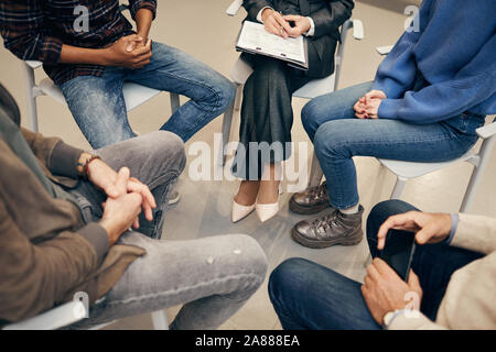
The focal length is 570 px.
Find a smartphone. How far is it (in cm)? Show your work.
Location: (399, 252)
Opposite edges: (399, 231), (399, 276)
Size in pixels = 276 − 231 = 45 px
Real size ≈ 12.7 cm
Depth = focal length × real size / size in pixels = 570 × 12.7 / 45 = 160.9 cm
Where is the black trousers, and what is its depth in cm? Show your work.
Location: (267, 114)
Opposite edges: (251, 179), (278, 59)
Size in pixels = √((278 − 251)² + (179 − 59)²) = 123 px
Real size ≈ 43.0 cm
Depth = focal length × real size / size in pixels = 570 × 43.0 / 123 = 199.3 cm
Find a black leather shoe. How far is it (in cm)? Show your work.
Location: (330, 230)
Opposite edges: (292, 237), (360, 224)
Size in pixels = √((360 − 292)² + (237 − 224)²) = 69 px
Real size ≈ 24.6 cm
Depth = focal length × real size / size in pixels = 570 × 24.6 / 69 = 203.2 cm
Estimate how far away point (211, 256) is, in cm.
143.6
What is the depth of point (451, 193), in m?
2.33
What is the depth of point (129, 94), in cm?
195.0
